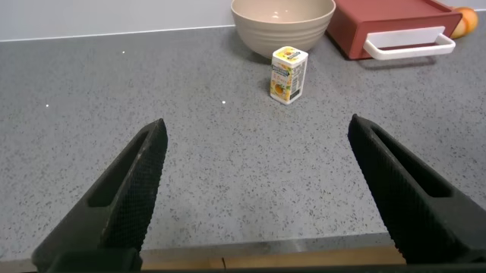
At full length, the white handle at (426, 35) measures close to sixteen centimetres.
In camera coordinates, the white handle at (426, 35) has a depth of forty-six centimetres.
